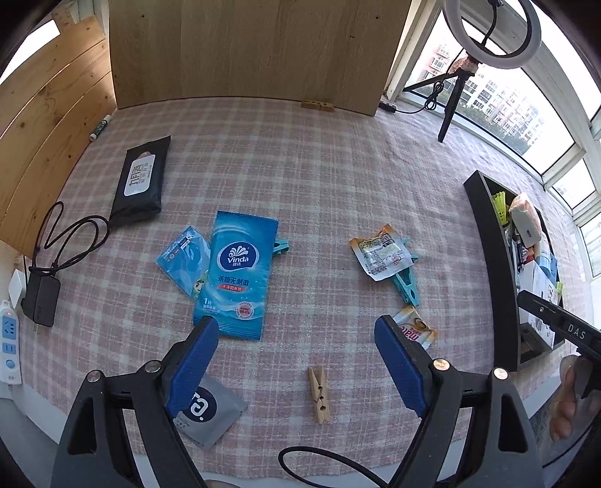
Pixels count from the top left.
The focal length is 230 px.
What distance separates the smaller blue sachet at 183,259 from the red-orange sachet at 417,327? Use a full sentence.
The segment joining the smaller blue sachet at 183,259 and the red-orange sachet at 417,327 has a length of 264 millimeters.

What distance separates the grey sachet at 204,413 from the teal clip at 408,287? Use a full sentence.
The segment joining the grey sachet at 204,413 and the teal clip at 408,287 has a length of 251 millimeters.

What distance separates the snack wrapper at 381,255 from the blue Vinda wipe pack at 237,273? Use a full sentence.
The segment joining the snack wrapper at 381,255 and the blue Vinda wipe pack at 237,273 has a length of 155 millimeters.

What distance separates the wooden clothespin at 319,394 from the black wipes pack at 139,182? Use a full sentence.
The segment joining the wooden clothespin at 319,394 and the black wipes pack at 139,182 has a length of 322 millimeters.

